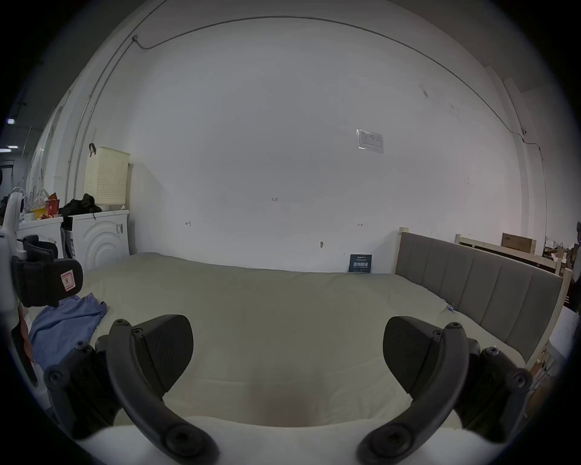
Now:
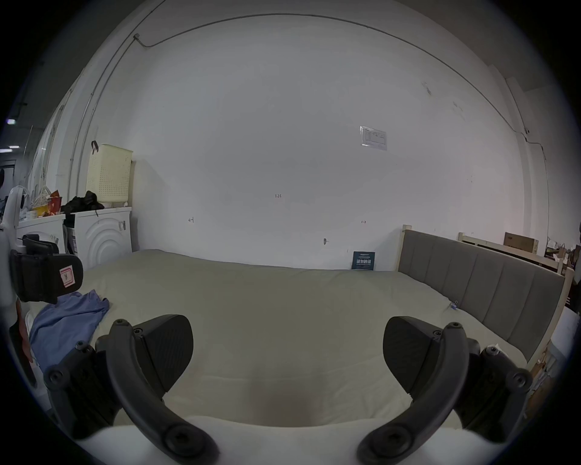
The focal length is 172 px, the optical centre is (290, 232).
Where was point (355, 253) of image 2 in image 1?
[352, 256]
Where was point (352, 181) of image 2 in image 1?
[348, 184]
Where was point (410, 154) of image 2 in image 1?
[407, 157]
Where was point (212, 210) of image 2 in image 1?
[209, 213]
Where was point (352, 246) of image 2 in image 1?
[349, 249]
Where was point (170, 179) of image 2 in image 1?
[168, 182]
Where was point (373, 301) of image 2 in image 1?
[370, 304]
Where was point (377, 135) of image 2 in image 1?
[374, 138]
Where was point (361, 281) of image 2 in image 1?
[358, 284]
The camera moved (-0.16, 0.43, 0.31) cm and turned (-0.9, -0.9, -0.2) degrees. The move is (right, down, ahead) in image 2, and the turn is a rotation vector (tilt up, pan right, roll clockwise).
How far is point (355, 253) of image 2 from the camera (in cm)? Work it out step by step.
In image 1: (352, 256)
Lens distortion: small
Without the rotation = (352, 256) rotated by (0.9, 0.9, 0.2) degrees = (355, 254)
Parallax in y = 254 − 253 = 1 px, too small to triangulate
Depth by eye ≈ 117.1 cm
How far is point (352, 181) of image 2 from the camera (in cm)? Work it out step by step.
In image 1: (348, 184)
Lens distortion: small
Without the rotation = (348, 184) rotated by (0.9, 0.9, 0.2) degrees = (351, 181)
Parallax in x = 351 − 352 = -1 px, too small to triangulate
Depth by eye ≈ 110.4 cm
